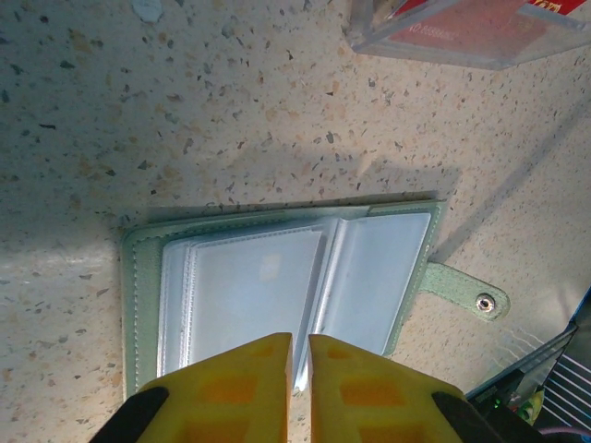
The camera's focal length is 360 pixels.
Straight-line distance, the surface at (557, 96) to the surface at (158, 53): 25 cm.
The straight-line distance between the surface at (145, 251) and the surface at (181, 49) is 6 cm.
Seen from the camera, the surface at (557, 96) lies further off than the surface at (158, 53) by about 13 cm.
From where the picture was taken, the surface at (239, 149) is about 12 cm away.
The scene depth at the surface at (145, 251) is 11 cm.
The distance separating the surface at (239, 149) and the surface at (224, 368) is roughly 7 cm.
Of the surface at (181, 49) and the surface at (224, 368), the more distant from the viewpoint is the surface at (181, 49).
